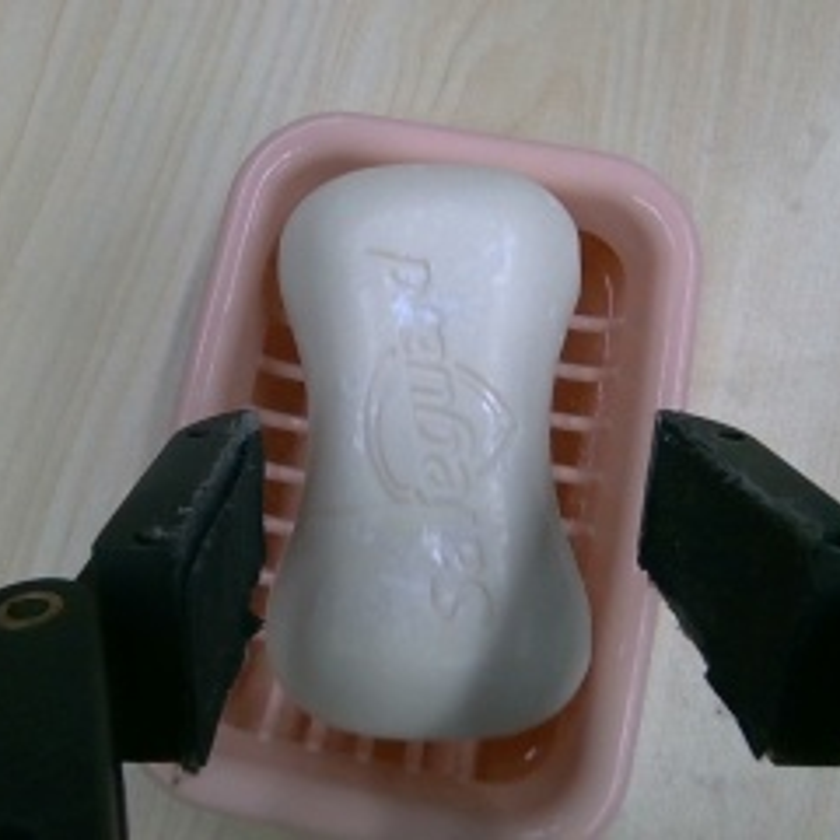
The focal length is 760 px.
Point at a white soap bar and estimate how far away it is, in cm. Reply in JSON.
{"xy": [428, 621], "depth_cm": 10.9}
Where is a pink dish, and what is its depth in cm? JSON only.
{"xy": [320, 778], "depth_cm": 12.4}
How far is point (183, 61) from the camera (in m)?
0.18
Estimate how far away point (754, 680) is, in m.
0.08
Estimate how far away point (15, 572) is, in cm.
16.0
